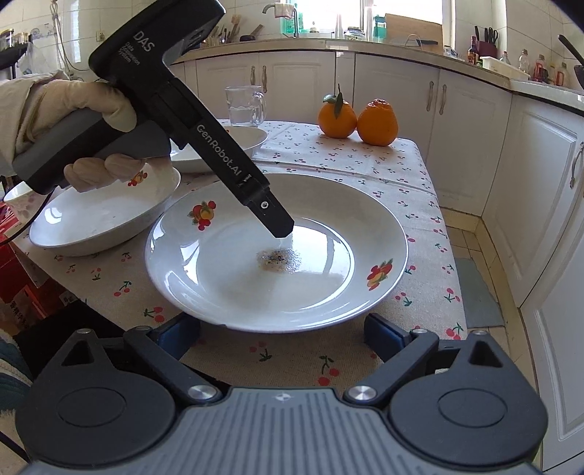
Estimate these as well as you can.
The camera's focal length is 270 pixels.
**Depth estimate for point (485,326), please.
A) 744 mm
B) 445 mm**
A

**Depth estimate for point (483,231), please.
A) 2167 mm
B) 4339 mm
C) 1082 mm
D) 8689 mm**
C

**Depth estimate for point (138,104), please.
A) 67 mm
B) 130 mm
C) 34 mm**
B

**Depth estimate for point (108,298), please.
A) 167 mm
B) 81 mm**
A

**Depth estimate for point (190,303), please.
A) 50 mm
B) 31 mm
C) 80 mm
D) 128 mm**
D

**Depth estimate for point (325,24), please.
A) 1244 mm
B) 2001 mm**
A

